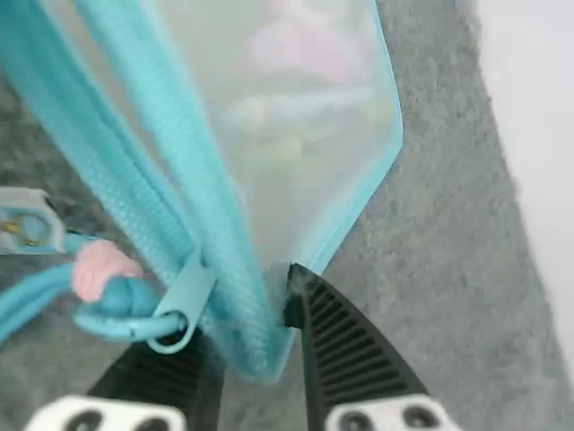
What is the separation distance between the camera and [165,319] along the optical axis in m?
0.095

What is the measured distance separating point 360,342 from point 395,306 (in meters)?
0.171

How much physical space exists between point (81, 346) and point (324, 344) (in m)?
0.121

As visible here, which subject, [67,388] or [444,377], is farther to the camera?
[444,377]

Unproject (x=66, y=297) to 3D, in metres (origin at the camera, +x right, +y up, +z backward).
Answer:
(-0.088, -0.035, -0.167)

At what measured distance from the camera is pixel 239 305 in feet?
0.381

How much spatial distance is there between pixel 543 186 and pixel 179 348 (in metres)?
0.290

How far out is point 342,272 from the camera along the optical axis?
0.237 meters

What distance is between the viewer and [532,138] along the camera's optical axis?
0.912 feet

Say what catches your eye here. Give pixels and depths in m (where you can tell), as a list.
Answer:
- pink bead (98, 269)
- pouch (295, 116): 0.193 m

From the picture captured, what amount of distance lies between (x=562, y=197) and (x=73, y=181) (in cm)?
30.4

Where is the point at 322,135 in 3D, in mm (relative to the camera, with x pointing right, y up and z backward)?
(20, 38, -203)

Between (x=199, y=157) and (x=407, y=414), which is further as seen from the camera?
(x=199, y=157)

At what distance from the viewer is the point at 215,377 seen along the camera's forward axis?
97 millimetres

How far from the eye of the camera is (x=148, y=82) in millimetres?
102

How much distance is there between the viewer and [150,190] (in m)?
0.118

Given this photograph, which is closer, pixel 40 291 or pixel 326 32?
pixel 40 291

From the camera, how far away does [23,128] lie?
0.532 ft
